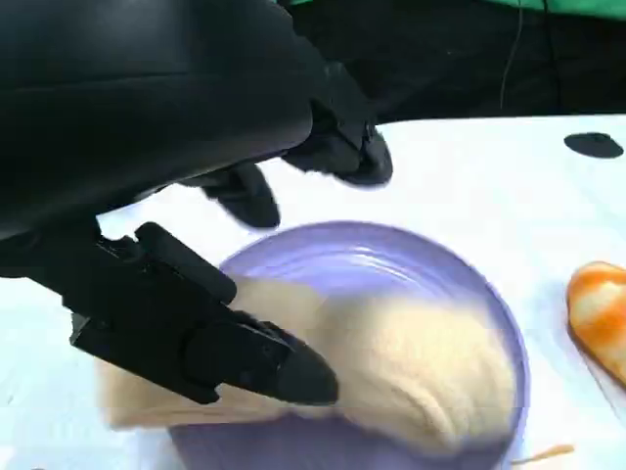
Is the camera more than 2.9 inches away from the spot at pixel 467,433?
Yes

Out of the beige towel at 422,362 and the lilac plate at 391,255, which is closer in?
The beige towel

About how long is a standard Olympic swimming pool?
A standard Olympic swimming pool is 50 metres long.

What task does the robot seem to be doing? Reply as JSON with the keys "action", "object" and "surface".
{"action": "wiping", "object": "beige cloth", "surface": "purple plate"}

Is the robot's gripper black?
Yes, the gripper is black.

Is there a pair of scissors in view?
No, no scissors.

